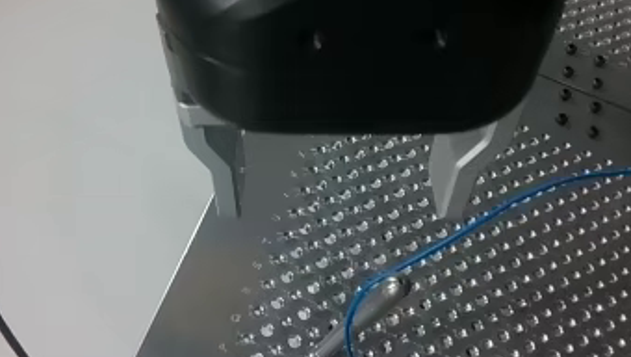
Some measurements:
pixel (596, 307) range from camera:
44 centimetres.
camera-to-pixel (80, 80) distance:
44 centimetres.
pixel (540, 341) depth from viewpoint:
42 centimetres.
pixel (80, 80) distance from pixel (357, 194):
23 centimetres.
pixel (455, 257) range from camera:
43 centimetres.
